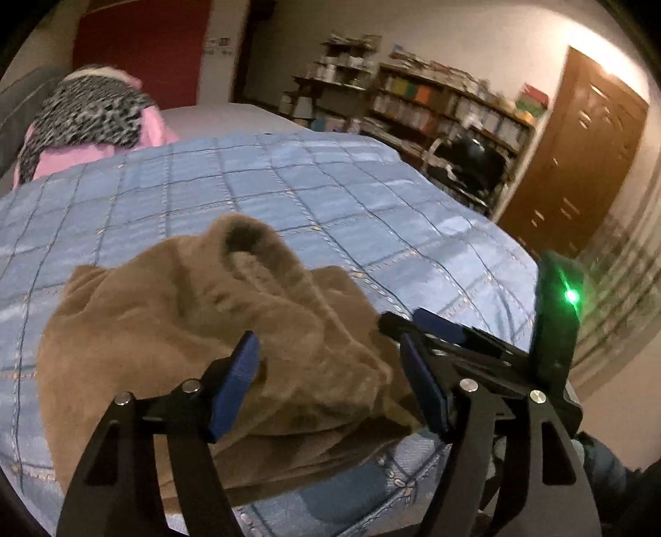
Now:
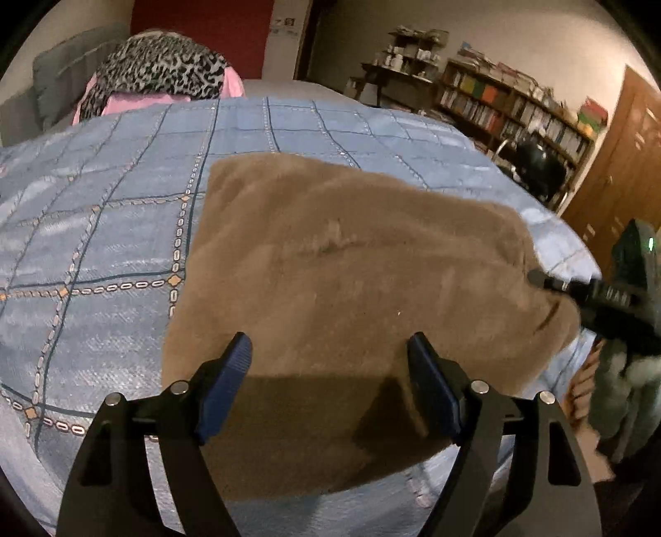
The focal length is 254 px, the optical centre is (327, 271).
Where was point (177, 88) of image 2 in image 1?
[99, 137]
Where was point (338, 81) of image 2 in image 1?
[273, 97]
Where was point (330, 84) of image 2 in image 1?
[265, 101]
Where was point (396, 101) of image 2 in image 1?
[331, 112]
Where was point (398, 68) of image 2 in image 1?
[330, 79]
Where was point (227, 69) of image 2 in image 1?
[147, 110]
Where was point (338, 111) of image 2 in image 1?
[241, 147]
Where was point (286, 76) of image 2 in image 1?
[221, 99]
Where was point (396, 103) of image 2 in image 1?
[331, 113]
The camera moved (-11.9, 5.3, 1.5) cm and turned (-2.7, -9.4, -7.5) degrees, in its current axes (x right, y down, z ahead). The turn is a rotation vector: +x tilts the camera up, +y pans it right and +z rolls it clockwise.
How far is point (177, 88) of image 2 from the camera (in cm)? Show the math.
In image 1: (99, 137)
Lens distortion: too large to triangulate
Estimated depth ≈ 63.1 cm
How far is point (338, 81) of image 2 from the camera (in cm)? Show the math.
In image 1: (273, 97)
Lens distortion: too large to triangulate
Estimated depth ≈ 331.7 cm
